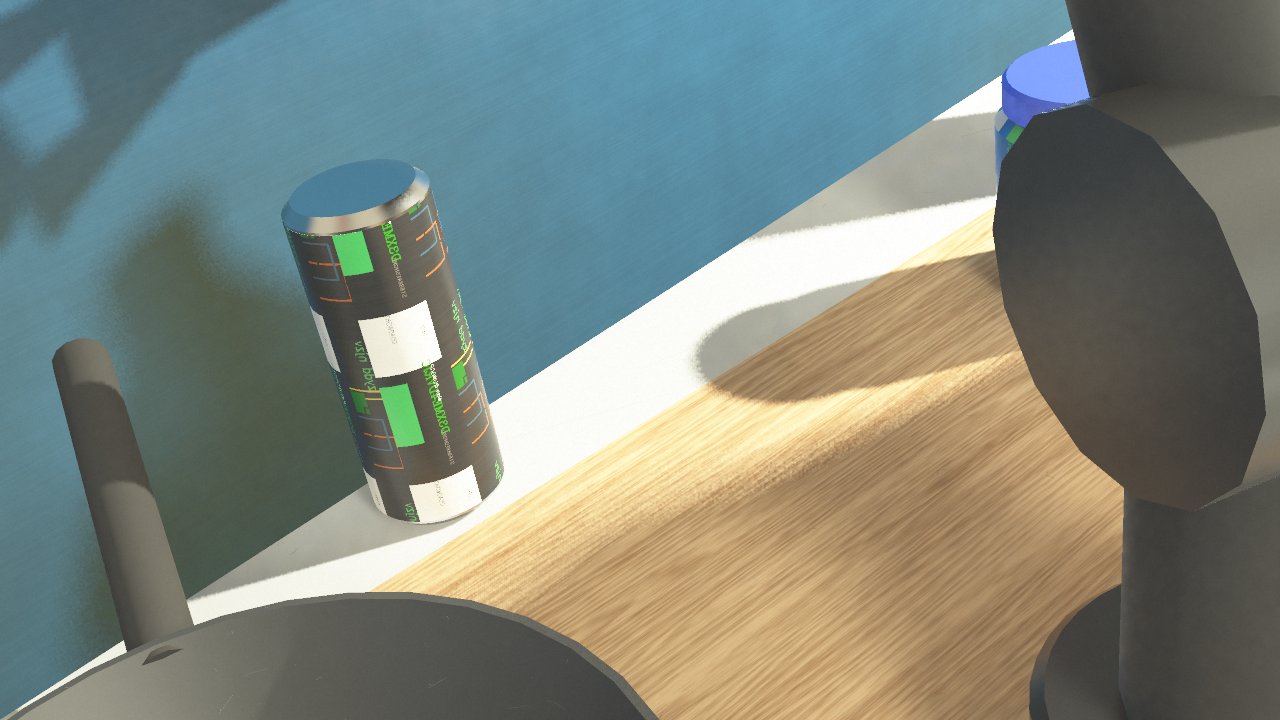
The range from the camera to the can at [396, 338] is 49.5 centimeters.
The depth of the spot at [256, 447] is 84.0 centimeters.
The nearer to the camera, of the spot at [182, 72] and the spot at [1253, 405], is the spot at [1253, 405].
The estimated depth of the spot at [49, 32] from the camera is 68.7 centimeters.
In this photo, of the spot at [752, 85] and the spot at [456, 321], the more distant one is the spot at [752, 85].
